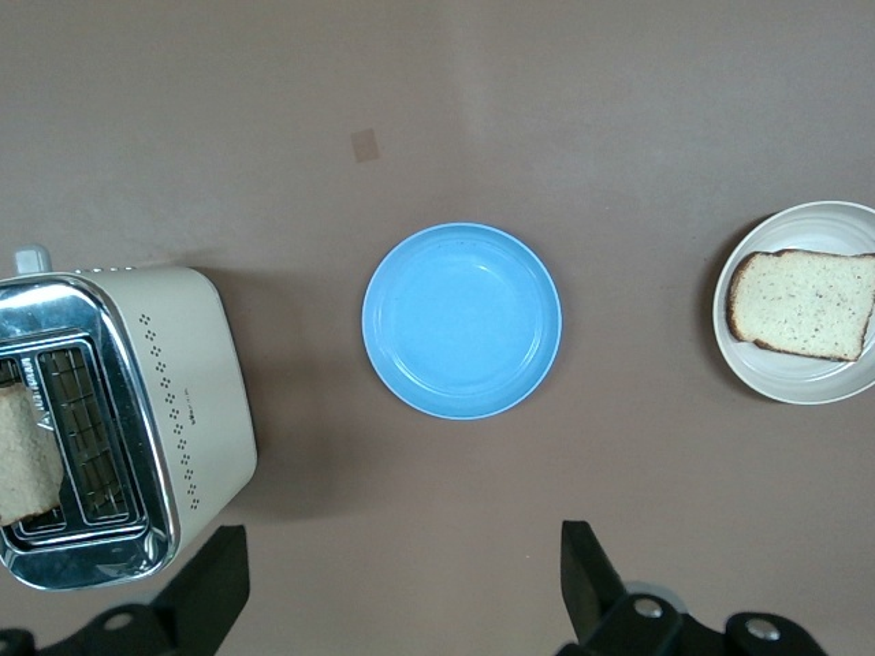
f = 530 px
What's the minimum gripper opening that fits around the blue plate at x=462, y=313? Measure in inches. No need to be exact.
about 8 inches
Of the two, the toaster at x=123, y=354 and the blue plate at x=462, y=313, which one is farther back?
the blue plate
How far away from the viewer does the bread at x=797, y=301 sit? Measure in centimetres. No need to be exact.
about 51 centimetres
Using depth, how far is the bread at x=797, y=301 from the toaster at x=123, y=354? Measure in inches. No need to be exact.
about 24 inches
